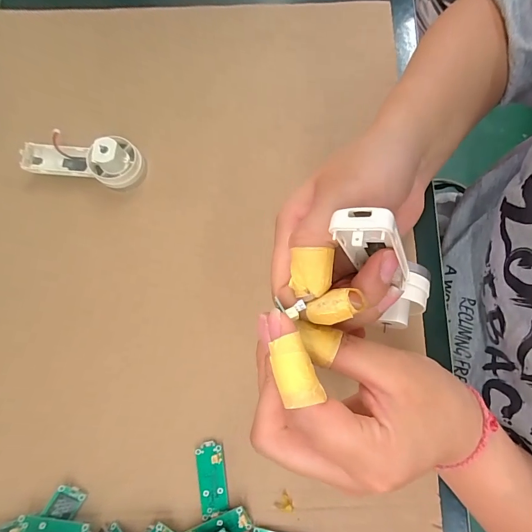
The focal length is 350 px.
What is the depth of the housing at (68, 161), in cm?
28.4
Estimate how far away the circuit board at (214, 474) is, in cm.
24.8
